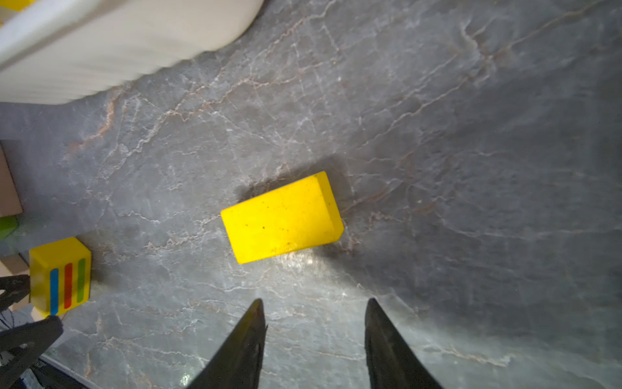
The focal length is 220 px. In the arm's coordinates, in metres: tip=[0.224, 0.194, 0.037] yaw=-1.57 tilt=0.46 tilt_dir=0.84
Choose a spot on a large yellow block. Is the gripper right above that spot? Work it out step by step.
Large yellow block: pixel (59, 260)
Going straight down, the gripper lands at: (329, 281)
Error right in the picture ≈ -0.229 m
Error up in the picture ≈ -0.019 m (measured in the arm's xy plane; from this camera angle, the point appears above the landing spot)
Picture right, in the arm's axes = (cos(yaw), sin(yaw)) = (cos(-1.57), sin(-1.57)) = (0.001, -1.000)
Picture up, in the arm's axes = (-sin(yaw), cos(yaw)) = (1.000, 0.001)
Move = error right · picture right + error up · picture up = -0.229 · (0.001, -1.000) + (-0.019) · (1.000, 0.001) = (-0.019, 0.229) m
Target = tip + move = (0.224, 0.194) + (-0.019, 0.229) = (0.205, 0.423) m
Length of the move = √((-0.019)² + 0.229²) = 0.230 m
Lined up (within 0.02 m)? 0.230 ≥ 0.02, so no
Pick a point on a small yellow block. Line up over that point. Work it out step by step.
Small yellow block: pixel (290, 219)
Going straight down, the gripper lands at: (329, 281)
Error right in the picture ≈ -0.015 m
Error up in the picture ≈ 0.035 m
Picture right, in the arm's axes = (cos(yaw), sin(yaw)) = (cos(-1.57), sin(-1.57)) = (0.001, -1.000)
Picture up, in the arm's axes = (-sin(yaw), cos(yaw)) = (1.000, 0.001)
Move = error right · picture right + error up · picture up = -0.015 · (0.001, -1.000) + 0.035 · (1.000, 0.001) = (0.035, 0.015) m
Target = tip + move = (0.224, 0.194) + (0.035, 0.015) = (0.259, 0.209) m
Length of the move = √(0.035² + 0.015²) = 0.038 m
Lined up before moving (within 0.02 m)? 0.038 ≥ 0.02, so no
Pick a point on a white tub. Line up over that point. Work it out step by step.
White tub: pixel (76, 46)
Going straight down, the gripper lands at: (329, 281)
Error right in the picture ≈ -0.087 m
Error up in the picture ≈ 0.102 m
Picture right, in the arm's axes = (cos(yaw), sin(yaw)) = (cos(-1.57), sin(-1.57)) = (0.001, -1.000)
Picture up, in the arm's axes = (-sin(yaw), cos(yaw)) = (1.000, 0.001)
Move = error right · picture right + error up · picture up = -0.087 · (0.001, -1.000) + 0.102 · (1.000, 0.001) = (0.102, 0.087) m
Target = tip + move = (0.224, 0.194) + (0.102, 0.087) = (0.326, 0.281) m
Length of the move = √(0.102² + 0.087²) = 0.134 m
Lined up before moving (within 0.02 m)? 0.134 ≥ 0.02, so no
